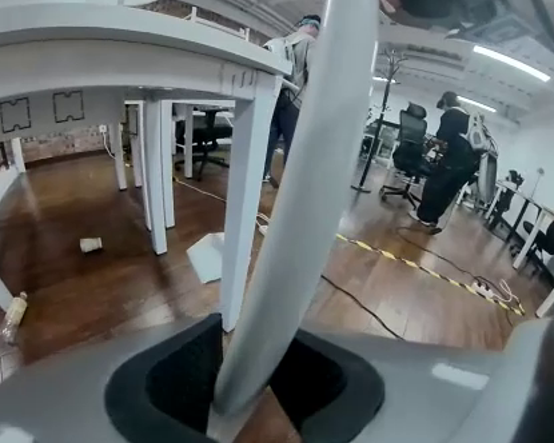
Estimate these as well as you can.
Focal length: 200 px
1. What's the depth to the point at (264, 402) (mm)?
roughly 468 millimeters
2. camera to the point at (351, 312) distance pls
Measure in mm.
roughly 837 millimeters
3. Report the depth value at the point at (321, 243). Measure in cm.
roughly 6.9 centimeters
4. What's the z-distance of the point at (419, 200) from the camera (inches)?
roughly 93.4 inches
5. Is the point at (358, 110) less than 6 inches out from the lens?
yes
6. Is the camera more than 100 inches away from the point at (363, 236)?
no
